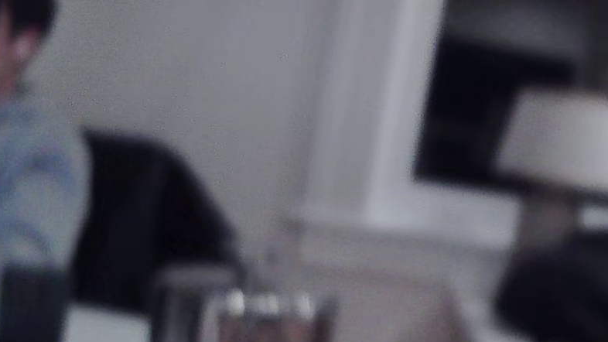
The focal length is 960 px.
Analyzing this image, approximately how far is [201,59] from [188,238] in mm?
324

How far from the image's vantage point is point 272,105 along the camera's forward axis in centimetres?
171.1

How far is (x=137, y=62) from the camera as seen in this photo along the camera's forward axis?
1.73m

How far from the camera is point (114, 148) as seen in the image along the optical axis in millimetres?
1691

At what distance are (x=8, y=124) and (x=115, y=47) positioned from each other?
0.35 metres

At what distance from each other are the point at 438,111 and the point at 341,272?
34.0 centimetres

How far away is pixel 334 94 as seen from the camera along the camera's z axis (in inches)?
66.46

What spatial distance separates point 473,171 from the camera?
1735 millimetres

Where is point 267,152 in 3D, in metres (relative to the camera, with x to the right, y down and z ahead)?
(-0.067, -0.033, 1.721)

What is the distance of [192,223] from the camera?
1.69 metres

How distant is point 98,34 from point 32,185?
41.3 cm

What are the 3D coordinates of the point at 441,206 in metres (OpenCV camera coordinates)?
(0.248, 0.064, 1.723)

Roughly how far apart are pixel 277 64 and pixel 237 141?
15.6 centimetres

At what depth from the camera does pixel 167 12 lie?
1712mm

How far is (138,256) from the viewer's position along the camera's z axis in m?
1.68

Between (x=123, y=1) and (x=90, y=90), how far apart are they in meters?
0.18

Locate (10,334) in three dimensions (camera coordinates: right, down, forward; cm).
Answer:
(-27.2, 14.3, 81.1)

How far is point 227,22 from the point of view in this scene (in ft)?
5.59
